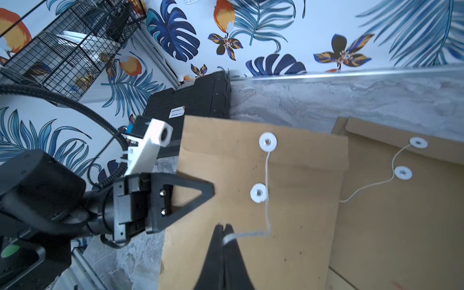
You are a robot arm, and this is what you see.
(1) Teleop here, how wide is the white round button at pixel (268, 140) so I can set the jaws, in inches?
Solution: Close to 0.9 in.
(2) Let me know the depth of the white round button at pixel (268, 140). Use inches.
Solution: About 8.6 in.
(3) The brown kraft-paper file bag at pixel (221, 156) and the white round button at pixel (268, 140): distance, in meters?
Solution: Straight line: 0.066 m.
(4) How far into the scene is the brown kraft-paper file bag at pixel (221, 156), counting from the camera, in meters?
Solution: It's roughly 0.221 m from the lens.
